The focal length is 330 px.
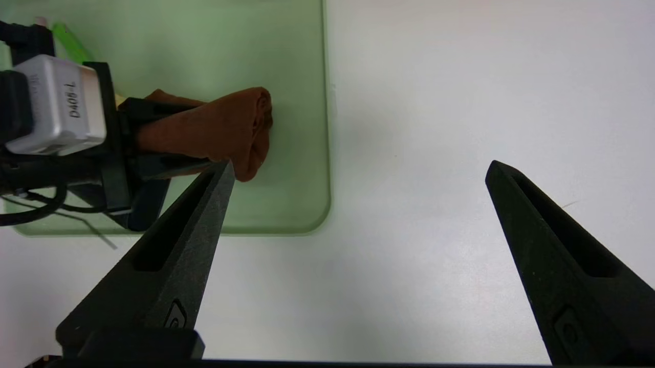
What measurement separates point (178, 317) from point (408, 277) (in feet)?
0.850

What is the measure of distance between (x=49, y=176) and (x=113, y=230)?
0.153m

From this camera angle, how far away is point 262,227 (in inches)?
12.99

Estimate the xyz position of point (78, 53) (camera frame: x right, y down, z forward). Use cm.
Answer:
(-26.6, -14.0, 34.6)

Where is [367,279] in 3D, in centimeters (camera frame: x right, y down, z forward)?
(3.5, 8.8, 31.5)

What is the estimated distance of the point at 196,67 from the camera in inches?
13.16

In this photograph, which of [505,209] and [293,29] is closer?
[505,209]

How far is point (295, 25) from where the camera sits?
1.032 ft

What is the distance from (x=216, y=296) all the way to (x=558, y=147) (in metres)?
0.351

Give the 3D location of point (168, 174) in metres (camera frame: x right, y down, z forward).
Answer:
(-0.130, -0.010, 0.266)

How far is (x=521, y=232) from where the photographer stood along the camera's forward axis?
0.090m

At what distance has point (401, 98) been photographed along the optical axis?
0.993 feet

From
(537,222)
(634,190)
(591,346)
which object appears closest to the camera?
(591,346)

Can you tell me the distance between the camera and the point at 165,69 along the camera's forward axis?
0.340 meters

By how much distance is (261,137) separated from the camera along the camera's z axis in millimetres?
294

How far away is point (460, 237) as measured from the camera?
29.8 centimetres

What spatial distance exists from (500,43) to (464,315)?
0.798ft

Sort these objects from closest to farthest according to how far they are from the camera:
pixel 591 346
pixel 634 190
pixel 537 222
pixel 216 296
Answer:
pixel 591 346
pixel 537 222
pixel 634 190
pixel 216 296

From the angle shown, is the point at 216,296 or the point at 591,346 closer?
the point at 591,346

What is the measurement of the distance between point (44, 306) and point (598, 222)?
580 mm

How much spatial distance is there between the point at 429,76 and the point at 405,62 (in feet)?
0.081

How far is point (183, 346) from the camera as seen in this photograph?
0.187ft
